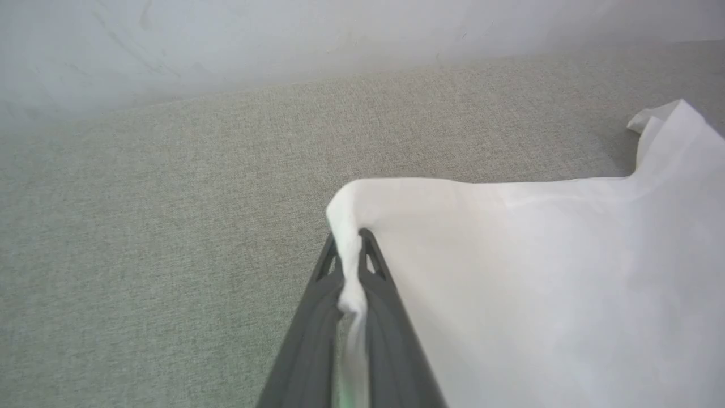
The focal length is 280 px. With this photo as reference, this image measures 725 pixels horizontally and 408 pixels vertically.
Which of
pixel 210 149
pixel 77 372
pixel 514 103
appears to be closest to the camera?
pixel 77 372

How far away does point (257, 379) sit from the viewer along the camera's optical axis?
0.423 ft

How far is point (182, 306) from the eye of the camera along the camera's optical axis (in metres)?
0.142

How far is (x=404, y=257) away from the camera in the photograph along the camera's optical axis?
14.7 centimetres

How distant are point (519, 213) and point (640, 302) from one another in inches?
3.04

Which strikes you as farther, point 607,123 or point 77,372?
point 607,123

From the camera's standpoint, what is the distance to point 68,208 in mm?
165

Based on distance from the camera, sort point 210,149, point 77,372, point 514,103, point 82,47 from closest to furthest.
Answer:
point 77,372 → point 210,149 → point 514,103 → point 82,47

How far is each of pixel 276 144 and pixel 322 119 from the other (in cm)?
3.8

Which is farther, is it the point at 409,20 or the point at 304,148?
the point at 409,20

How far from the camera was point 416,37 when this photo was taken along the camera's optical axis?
0.324 m

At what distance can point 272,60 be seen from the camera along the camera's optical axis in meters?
0.317

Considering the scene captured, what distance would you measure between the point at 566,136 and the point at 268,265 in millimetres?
222

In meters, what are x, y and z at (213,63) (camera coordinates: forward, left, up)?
(0.306, 0.165, 0.148)

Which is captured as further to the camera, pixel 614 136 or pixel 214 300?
pixel 614 136

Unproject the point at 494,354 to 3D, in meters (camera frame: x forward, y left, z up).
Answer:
(0.129, -0.063, -0.076)

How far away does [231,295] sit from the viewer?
145 millimetres

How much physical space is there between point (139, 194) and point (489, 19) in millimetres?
384

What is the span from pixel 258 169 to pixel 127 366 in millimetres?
123

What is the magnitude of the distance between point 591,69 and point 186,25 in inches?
15.05

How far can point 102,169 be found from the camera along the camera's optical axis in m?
0.177

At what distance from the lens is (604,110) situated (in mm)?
214

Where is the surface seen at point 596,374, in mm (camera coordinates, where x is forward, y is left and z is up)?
(126, -113, -87)
